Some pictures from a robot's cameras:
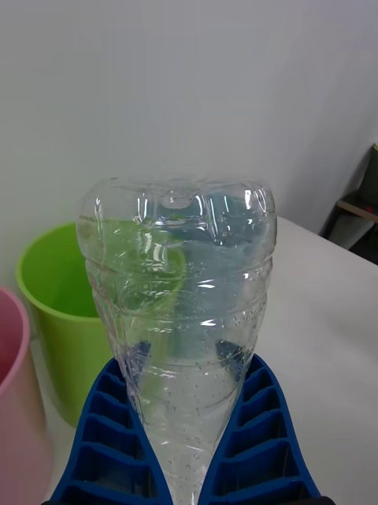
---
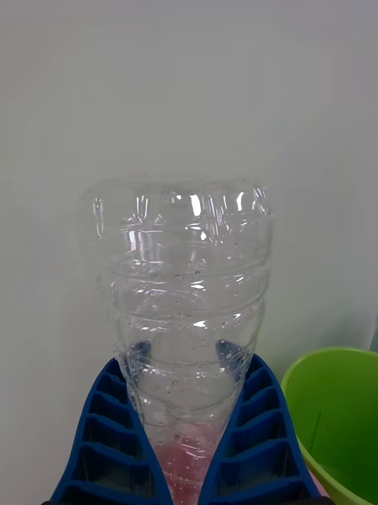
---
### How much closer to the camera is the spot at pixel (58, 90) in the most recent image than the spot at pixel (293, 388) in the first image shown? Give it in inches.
10.0 inches

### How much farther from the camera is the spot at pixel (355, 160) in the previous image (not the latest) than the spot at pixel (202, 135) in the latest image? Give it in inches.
36.9 inches

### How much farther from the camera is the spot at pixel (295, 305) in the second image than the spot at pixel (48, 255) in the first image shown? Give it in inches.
2.5 inches

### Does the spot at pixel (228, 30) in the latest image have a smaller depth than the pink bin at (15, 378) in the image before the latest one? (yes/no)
no

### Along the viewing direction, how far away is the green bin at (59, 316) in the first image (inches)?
9.9 inches

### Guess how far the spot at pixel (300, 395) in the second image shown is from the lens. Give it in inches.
14.3 inches

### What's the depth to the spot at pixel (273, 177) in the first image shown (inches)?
32.0 inches

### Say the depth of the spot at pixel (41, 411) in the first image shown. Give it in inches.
11.6 inches

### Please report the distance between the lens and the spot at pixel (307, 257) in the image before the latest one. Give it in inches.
30.6 inches

